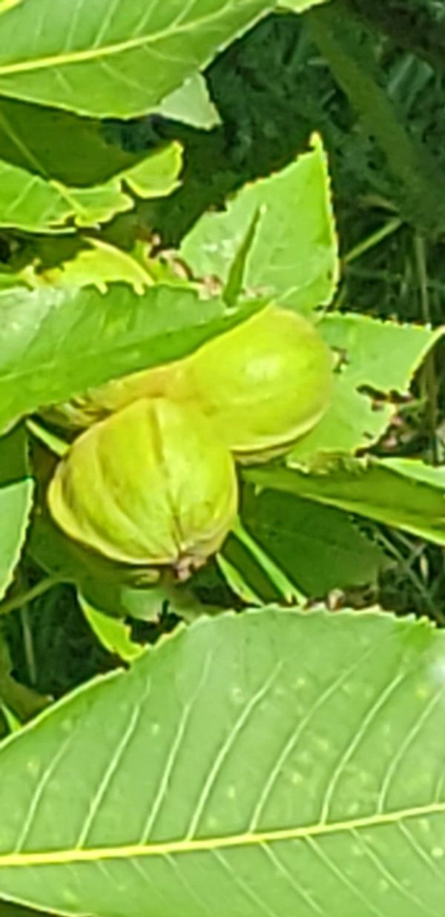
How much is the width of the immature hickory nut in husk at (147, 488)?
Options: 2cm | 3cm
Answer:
3cm
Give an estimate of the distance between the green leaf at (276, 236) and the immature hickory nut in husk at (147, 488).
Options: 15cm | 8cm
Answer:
8cm
